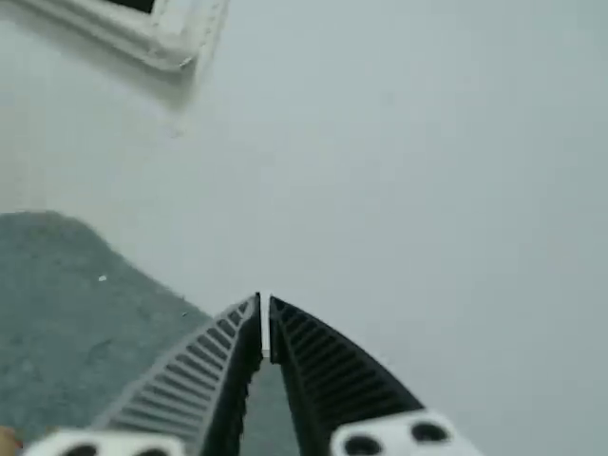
Say how much deeper the surface at (137, 183) sits than the surface at (274, 430). -> Roughly 0.091 m
Say how much deeper the surface at (256, 253) sits than the surface at (598, 75). -> Roughly 0.145 m
Say how much deeper the surface at (542, 303) sits than the surface at (587, 195). -> Roughly 0.048 m
Please report the distance between the lens and the surface at (39, 157). -> Roughly 0.431 m
The wall located at (399, 142): more than 0.7 m from the lens or not? True or false? -> False
